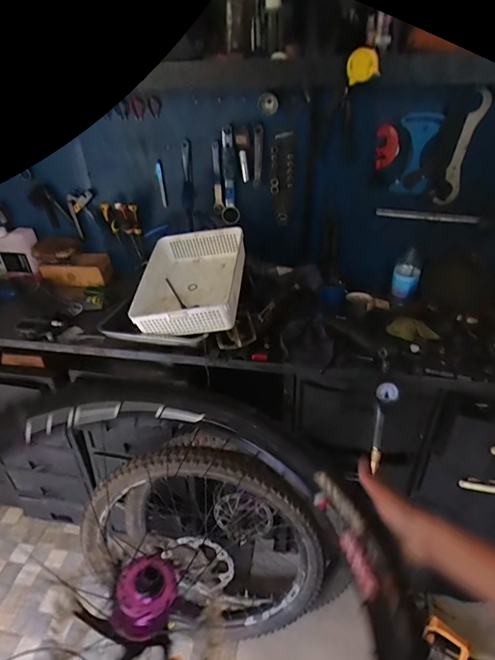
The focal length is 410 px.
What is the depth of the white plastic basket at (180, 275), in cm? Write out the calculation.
Edge pixels: (134, 295), (240, 295)
True size ~ 27.8 cm
Apparent size = 240 - 134 = 106 px
Depth = focal length * true size / apparent size = 410 * 27.8 / 106 = 107.5 cm
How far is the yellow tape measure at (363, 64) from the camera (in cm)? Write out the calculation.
Edge pixels: (363, 46), (363, 83)
True size ~ 7.2 cm
Apparent size = 83 - 46 = 37 px
Depth = focal length * true size / apparent size = 410 * 7.2 / 37 = 79.8 cm
